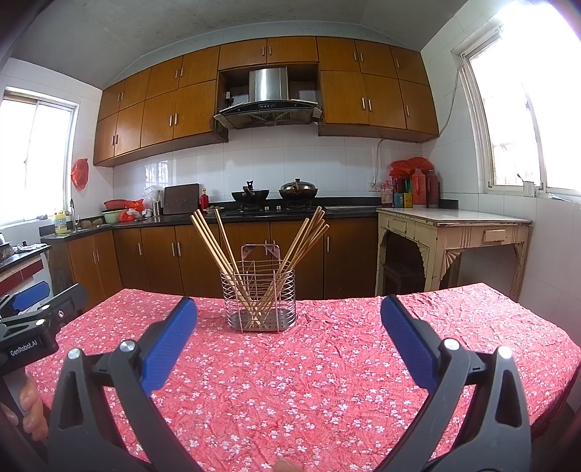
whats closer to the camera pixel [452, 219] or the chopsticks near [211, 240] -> the chopsticks near [211, 240]
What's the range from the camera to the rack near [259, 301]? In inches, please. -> 17.0 inches
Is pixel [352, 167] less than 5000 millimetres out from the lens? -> yep
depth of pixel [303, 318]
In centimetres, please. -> 46.4 centimetres
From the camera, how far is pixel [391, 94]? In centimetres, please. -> 147.9 centimetres
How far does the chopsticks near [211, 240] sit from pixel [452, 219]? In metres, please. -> 0.840 metres
